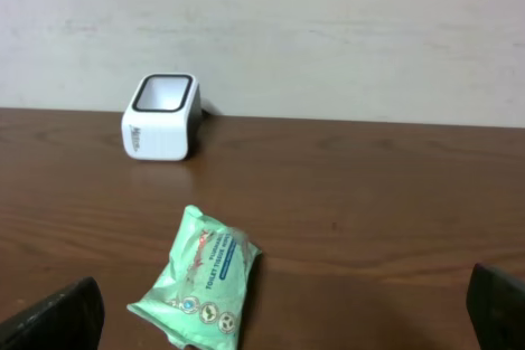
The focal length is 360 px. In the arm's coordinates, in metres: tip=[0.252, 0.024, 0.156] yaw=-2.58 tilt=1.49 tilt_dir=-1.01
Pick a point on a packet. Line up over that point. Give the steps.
Packet: at (196, 285)
Going straight down, the gripper lands: below the picture
Offset right in the picture ≈ -0.059 m
Offset up in the picture ≈ 0.117 m
Picture right, in the arm's axes = (cos(yaw), sin(yaw)) = (cos(-2.58), sin(-2.58)) = (-0.846, -0.533)
Picture up, in the arm's axes = (-sin(yaw), cos(yaw)) = (0.533, -0.846)
Move = offset right * picture right + offset up * picture up = -0.059 * (-0.846, -0.533) + 0.117 * (0.533, -0.846) = (0.112, -0.068) m
New position = tip + move = (0.252, 0.024) + (0.112, -0.068) = (0.364, -0.044) m
Distance to move = sqrt(0.112^2 + (-0.068)^2) = 0.131 m
Lined up already (within 0.02 m)? 0.131 >= 0.02, so no
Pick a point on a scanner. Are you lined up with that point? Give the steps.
Scanner: at (160, 117)
Going straight down, the gripper lands: below the picture
Offset right in the picture ≈ -0.150 m
Offset up in the picture ≈ 0.368 m
Picture right, in the arm's axes = (cos(yaw), sin(yaw)) = (cos(-2.58), sin(-2.58)) = (-0.846, -0.533)
Picture up, in the arm's axes = (-sin(yaw), cos(yaw)) = (0.533, -0.846)
Move = offset right * picture right + offset up * picture up = -0.150 * (-0.846, -0.533) + 0.368 * (0.533, -0.846) = (0.323, -0.231) m
New position = tip + move = (0.252, 0.024) + (0.323, -0.231) = (0.575, -0.207) m
Distance to move = sqrt(0.323^2 + (-0.231)^2) = 0.397 m
Lined up (within 0.02 m)? 0.397 >= 0.02, so no
